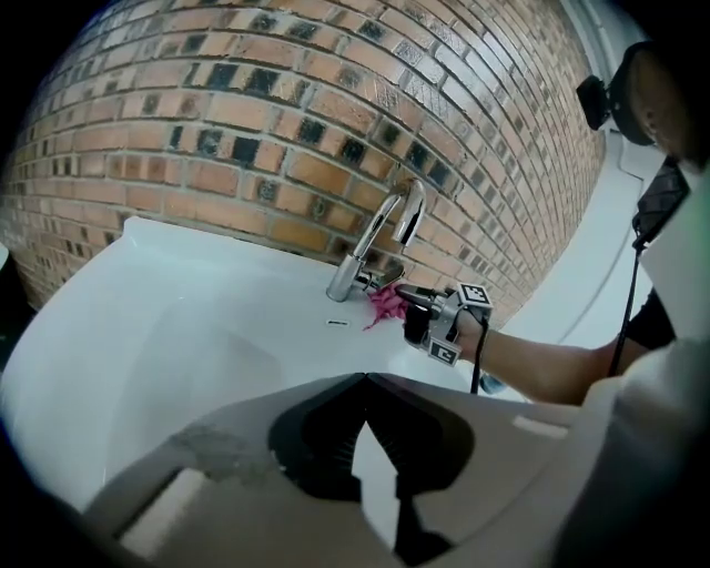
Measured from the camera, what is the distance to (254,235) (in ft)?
0.991

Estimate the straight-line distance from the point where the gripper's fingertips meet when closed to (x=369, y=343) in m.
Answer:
0.240

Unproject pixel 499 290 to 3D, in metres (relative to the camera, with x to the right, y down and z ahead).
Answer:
(0.695, 0.016, 0.677)

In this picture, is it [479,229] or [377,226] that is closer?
[377,226]

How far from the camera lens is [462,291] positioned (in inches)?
11.34

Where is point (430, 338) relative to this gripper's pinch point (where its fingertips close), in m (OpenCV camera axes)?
(0.111, 0.032, 0.144)

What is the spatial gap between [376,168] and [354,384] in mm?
345

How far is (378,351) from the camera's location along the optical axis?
338 mm

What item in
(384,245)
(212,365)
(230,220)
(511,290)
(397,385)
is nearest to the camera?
(397,385)

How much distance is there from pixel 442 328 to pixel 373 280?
0.527 feet

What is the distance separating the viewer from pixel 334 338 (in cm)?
31.2

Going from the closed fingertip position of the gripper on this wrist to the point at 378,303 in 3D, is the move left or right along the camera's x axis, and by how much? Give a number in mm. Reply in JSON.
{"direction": "right", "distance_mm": 36}

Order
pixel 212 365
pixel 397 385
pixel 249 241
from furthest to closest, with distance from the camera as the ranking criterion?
pixel 249 241, pixel 212 365, pixel 397 385

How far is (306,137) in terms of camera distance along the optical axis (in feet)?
0.725

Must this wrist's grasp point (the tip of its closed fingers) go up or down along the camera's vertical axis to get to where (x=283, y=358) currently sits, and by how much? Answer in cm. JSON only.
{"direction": "down", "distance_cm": 6.4}

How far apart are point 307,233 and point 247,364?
26.5 cm

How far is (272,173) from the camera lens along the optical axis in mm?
244

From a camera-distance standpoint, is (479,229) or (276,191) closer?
(276,191)

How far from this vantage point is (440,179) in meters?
0.316

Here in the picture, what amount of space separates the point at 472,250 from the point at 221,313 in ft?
2.162

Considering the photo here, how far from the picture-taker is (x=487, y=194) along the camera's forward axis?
1.174 ft

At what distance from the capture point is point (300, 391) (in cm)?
7.2

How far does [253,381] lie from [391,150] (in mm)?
460

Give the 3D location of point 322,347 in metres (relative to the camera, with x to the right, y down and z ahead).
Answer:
(-0.065, 0.111, 0.291)

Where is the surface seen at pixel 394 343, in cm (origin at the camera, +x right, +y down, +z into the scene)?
(8.4, 13.0, 36.9)

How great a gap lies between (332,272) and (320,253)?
5.1 centimetres

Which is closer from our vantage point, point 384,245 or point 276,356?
point 276,356
